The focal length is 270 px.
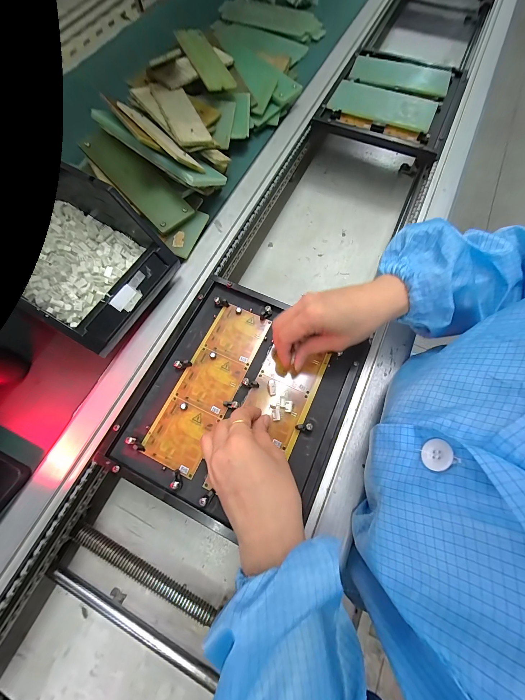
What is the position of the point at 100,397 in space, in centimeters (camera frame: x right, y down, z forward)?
(-19.9, 5.8, 33.3)

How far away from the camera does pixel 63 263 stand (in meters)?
0.34

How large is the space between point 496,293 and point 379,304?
0.12 meters

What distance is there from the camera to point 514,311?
21.3 centimetres

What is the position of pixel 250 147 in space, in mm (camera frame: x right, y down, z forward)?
(-21, -349, 468)

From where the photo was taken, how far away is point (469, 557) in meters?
0.15

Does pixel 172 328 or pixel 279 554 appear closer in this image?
pixel 279 554

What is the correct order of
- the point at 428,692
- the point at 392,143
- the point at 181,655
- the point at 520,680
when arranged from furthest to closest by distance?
the point at 392,143 → the point at 181,655 → the point at 428,692 → the point at 520,680

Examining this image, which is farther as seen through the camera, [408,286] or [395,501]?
[408,286]

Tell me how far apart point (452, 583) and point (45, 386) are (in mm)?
423

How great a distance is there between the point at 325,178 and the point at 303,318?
19.29 inches

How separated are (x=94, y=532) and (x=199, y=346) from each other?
0.892 ft

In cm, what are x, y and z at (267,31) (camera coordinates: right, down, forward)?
(1.1, -68.0, 57.9)

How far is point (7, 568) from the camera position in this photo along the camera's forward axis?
0.27 m

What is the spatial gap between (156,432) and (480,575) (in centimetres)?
29.6

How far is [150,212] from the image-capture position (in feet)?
1.22

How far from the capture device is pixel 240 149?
0.46 m

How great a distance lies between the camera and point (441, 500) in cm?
16.1

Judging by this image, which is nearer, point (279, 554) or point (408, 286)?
point (279, 554)

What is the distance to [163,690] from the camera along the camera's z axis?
1.046 ft

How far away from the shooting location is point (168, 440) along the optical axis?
0.31 metres

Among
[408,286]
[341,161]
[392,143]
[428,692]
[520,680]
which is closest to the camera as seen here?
[520,680]

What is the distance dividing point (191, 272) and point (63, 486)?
299 millimetres
